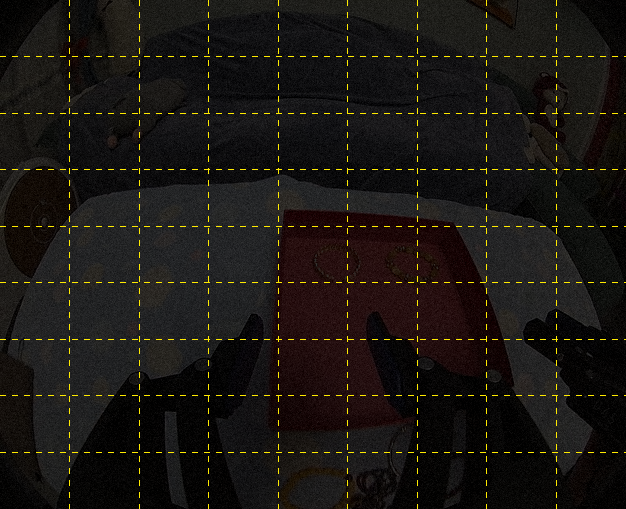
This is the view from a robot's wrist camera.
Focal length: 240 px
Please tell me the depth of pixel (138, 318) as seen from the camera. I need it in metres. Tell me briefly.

Measured from the camera, pixel (138, 318) is 0.230 metres away.

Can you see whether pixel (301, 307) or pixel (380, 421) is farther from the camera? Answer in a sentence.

Of pixel (301, 307) and pixel (380, 421), the one farther from the camera is pixel (301, 307).

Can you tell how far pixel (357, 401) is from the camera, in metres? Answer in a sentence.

The estimated depth of pixel (357, 401) from the camera is 0.200 metres.

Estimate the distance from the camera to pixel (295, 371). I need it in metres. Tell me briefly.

The depth of pixel (295, 371) is 0.217 metres.

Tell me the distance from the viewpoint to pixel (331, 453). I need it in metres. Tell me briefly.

The image puts pixel (331, 453) at a depth of 0.165 metres.

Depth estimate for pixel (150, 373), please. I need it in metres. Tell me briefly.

The distance from the camera to pixel (150, 373) is 0.192 metres.

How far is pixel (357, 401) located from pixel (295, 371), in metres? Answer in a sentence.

Taking depth into account, pixel (357, 401) and pixel (295, 371) are 0.069 metres apart.

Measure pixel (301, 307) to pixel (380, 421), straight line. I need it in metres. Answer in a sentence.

The vector from pixel (301, 307) to pixel (380, 421) has a length of 0.150 metres.

